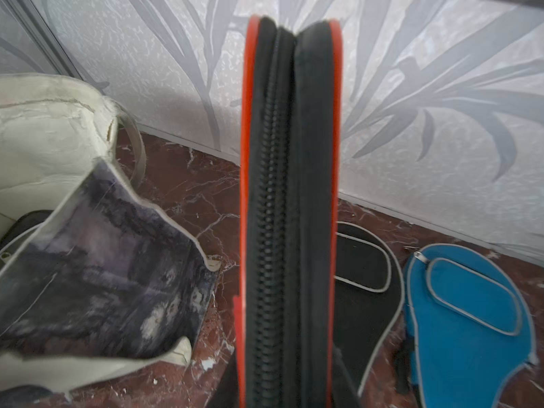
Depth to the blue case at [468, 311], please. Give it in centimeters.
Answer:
35.5 cm
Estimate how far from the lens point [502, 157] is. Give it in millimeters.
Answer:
350 mm
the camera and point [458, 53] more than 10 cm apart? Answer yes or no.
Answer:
Yes
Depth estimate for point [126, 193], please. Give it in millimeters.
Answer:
206 mm
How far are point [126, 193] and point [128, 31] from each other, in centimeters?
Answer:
42.5 cm
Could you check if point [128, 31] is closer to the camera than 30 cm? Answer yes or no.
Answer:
No
